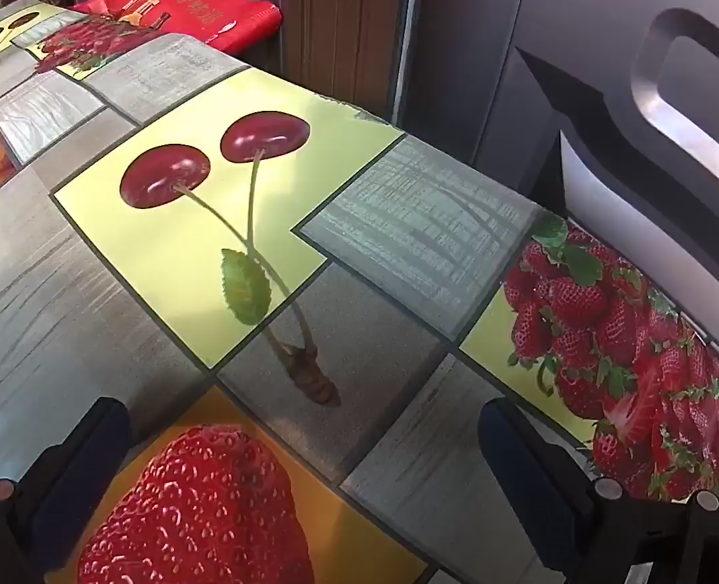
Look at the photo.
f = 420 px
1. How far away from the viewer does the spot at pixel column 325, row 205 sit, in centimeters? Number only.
14.9
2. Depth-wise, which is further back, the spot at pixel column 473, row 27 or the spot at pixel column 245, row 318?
spot at pixel column 473, row 27
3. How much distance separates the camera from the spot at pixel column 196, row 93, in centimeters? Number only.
18.5
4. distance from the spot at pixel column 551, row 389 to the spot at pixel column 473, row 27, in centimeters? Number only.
35.4
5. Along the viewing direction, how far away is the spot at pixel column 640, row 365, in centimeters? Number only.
12.6
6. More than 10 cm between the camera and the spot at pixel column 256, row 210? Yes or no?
Yes.
